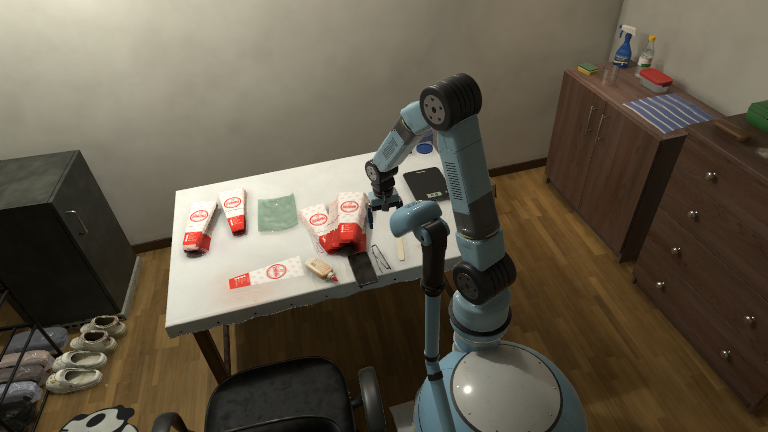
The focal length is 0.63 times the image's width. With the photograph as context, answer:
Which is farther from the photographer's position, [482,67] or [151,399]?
[482,67]

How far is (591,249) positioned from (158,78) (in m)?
2.482

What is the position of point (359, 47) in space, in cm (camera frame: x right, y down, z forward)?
(-12.8, -88.3, 257.9)

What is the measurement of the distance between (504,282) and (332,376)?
775 millimetres

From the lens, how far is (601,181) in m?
2.683

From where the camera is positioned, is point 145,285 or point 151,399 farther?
point 145,285

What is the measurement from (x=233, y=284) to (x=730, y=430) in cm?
206.5

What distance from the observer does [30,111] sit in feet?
7.675

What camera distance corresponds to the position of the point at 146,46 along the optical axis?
2300 mm

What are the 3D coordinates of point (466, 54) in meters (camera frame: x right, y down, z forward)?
(0.464, -0.909, 2.772)

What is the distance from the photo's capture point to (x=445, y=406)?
45.35 inches

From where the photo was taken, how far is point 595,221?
2.816 metres

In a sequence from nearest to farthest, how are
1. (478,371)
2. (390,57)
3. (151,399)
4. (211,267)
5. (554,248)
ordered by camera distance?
(478,371) → (211,267) → (151,399) → (390,57) → (554,248)

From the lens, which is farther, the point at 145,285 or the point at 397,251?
the point at 145,285

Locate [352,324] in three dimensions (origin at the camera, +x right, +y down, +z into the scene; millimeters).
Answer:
(-160, 553, 2507)

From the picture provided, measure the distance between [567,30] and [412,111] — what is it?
2.053m

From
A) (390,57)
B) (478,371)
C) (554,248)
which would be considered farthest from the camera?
(554,248)

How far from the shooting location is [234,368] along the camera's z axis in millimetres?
2347

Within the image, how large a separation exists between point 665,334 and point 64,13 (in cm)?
310.3

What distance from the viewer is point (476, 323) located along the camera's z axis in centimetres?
140.4

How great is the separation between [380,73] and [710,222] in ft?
5.647

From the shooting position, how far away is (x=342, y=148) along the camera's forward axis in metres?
2.935

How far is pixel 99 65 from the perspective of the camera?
2297mm
